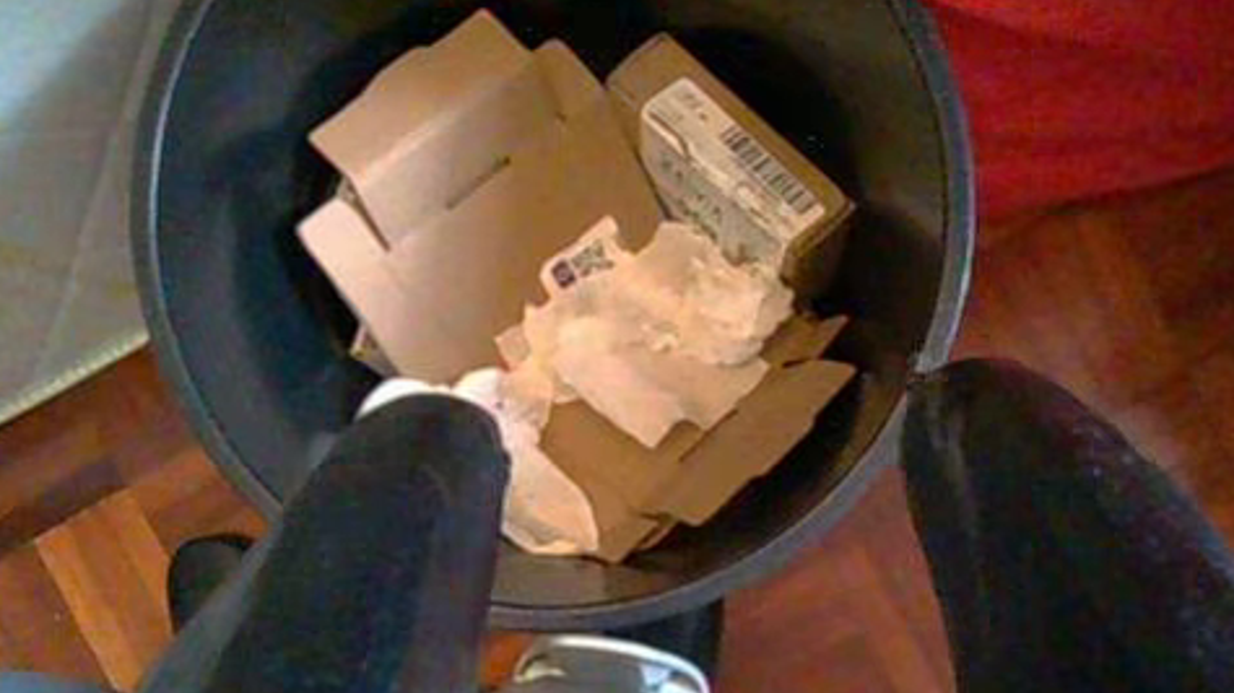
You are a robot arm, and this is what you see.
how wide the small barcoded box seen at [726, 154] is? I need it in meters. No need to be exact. 0.06 m
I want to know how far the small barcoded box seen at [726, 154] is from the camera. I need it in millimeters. 472 mm
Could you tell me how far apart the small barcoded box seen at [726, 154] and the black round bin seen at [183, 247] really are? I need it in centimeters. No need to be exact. 23 cm
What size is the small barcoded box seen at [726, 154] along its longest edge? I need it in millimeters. 133 mm
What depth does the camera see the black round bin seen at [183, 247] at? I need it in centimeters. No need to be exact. 39 cm
